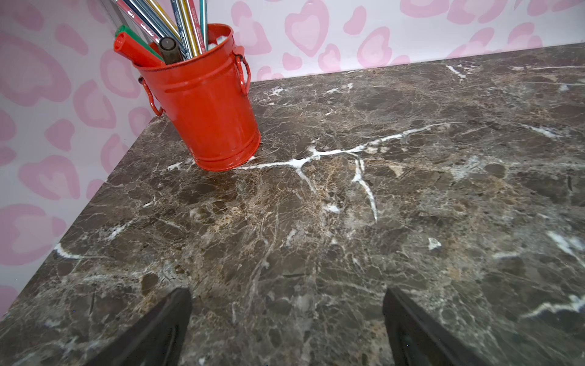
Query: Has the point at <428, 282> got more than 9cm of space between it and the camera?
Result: yes
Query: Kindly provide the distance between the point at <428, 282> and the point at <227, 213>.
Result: 17.8cm
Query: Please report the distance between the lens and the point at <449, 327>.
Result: 13.0cm
